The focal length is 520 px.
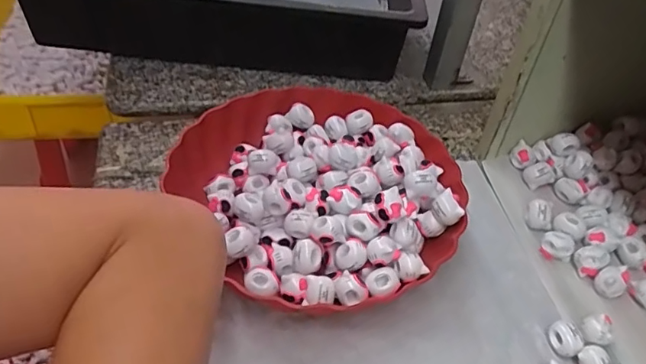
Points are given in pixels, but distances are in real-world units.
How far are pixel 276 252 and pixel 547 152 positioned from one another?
28.3 centimetres

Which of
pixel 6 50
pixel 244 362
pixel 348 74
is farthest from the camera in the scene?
pixel 6 50

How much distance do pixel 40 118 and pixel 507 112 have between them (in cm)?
68.9

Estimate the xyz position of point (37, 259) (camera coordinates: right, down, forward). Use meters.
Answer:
(-0.116, 0.032, 0.211)

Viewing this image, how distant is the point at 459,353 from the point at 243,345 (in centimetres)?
15.6

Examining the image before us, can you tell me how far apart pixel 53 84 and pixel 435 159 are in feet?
2.452

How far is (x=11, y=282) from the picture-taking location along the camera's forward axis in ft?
0.678

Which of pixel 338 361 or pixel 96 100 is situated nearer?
pixel 338 361

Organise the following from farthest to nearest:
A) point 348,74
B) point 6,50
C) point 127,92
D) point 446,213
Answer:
point 6,50 → point 348,74 → point 127,92 → point 446,213

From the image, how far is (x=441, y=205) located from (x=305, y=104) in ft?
0.587

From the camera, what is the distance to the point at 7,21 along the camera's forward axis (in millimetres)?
1044

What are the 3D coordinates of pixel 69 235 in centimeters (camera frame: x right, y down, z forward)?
(-10.7, 2.2, 21.9)

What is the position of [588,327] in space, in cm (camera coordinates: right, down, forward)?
(19.3, 10.6, 37.7)

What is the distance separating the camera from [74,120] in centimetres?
82.5

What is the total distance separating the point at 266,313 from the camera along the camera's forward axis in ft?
1.282

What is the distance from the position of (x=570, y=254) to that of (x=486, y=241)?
0.221 ft

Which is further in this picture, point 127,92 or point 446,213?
point 127,92

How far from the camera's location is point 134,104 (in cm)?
54.7

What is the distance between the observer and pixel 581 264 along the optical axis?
41.7 centimetres

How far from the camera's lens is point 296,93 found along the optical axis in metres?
0.507

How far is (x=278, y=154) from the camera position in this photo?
482mm

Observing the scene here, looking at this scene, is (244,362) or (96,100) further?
(96,100)

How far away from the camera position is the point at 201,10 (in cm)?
52.6
